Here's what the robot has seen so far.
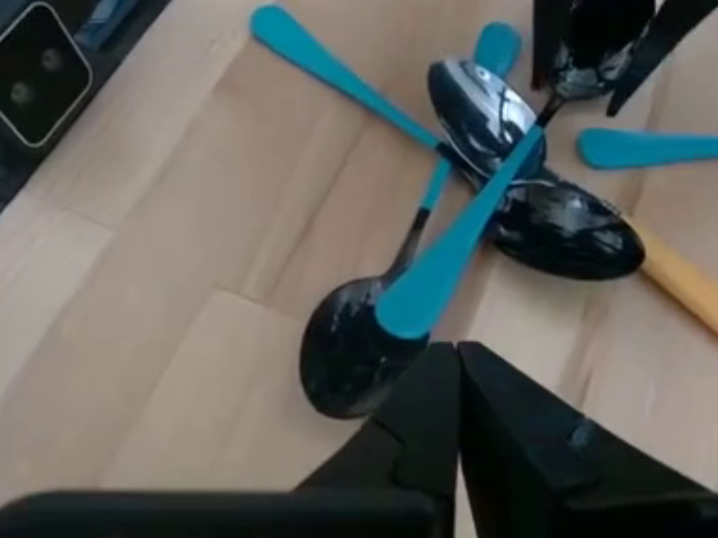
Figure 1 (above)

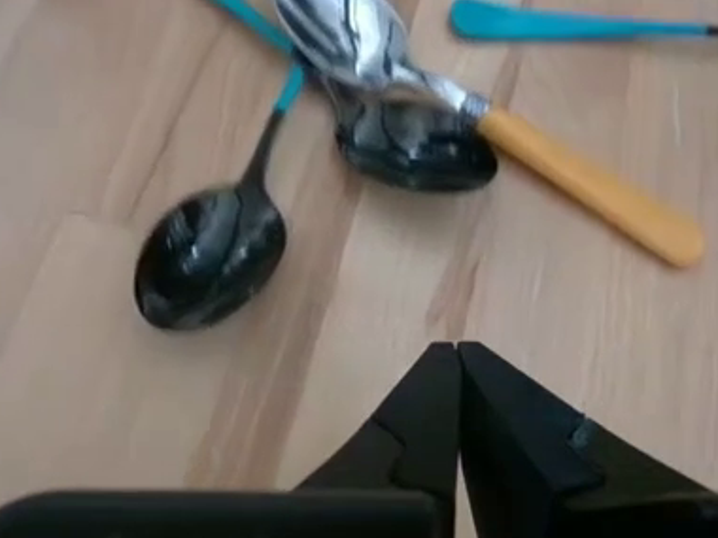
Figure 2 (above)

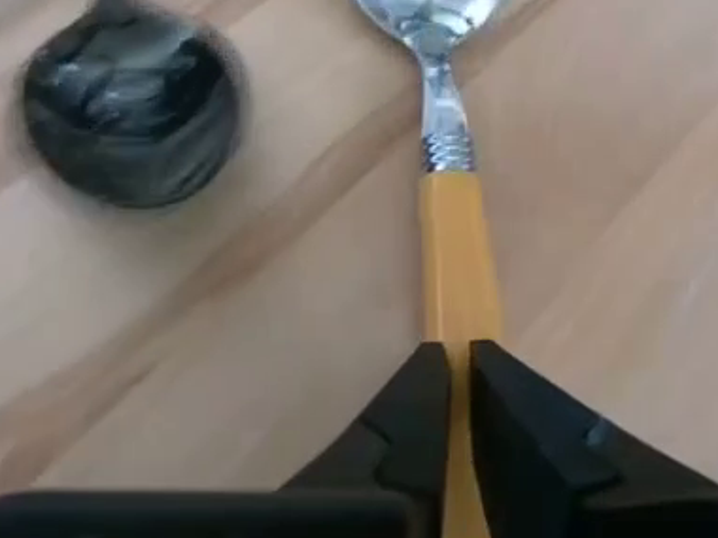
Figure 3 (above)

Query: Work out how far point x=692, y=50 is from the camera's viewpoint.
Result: 0.124 meters.
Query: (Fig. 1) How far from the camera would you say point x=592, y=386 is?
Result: 0.216 meters.
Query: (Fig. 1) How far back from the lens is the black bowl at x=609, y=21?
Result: 0.254 meters.
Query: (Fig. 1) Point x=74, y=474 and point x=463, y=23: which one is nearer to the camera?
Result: Point x=74, y=474.
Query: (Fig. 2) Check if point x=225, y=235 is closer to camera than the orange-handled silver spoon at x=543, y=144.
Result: Yes.
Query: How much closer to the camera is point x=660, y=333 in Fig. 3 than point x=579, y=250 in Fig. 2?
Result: 0.112 meters.
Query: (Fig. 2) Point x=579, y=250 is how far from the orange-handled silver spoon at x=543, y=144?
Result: 0.042 meters.
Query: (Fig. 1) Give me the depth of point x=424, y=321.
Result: 0.216 meters.
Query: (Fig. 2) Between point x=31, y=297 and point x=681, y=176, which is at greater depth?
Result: Point x=681, y=176.
